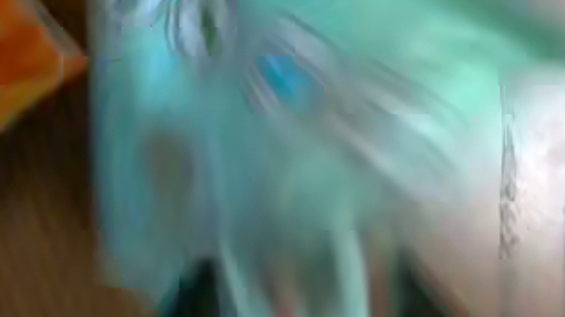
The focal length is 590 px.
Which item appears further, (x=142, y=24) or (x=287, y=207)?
(x=287, y=207)

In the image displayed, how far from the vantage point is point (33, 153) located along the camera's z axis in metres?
0.182

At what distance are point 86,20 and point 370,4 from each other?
84 mm

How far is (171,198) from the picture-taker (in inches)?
7.14

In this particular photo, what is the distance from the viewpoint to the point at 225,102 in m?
0.173

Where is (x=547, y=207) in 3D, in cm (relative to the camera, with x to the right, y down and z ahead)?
(9.1, 1.6, 20.3)

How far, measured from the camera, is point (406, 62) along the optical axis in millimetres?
180

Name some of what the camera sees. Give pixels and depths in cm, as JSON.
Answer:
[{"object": "blurred teal packet", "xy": [261, 76], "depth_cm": 17.2}]

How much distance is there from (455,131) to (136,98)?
101 millimetres

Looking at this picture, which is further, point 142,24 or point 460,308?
point 460,308

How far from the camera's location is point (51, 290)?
19.6cm

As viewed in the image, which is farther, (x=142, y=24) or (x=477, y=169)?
(x=477, y=169)

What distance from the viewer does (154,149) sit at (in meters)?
0.176

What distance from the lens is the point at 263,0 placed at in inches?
6.53

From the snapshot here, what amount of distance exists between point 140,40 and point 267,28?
36 mm

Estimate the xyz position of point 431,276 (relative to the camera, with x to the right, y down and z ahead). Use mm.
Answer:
(50, 39, 203)

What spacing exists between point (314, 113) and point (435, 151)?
0.043 meters

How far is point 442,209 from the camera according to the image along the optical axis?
197 mm
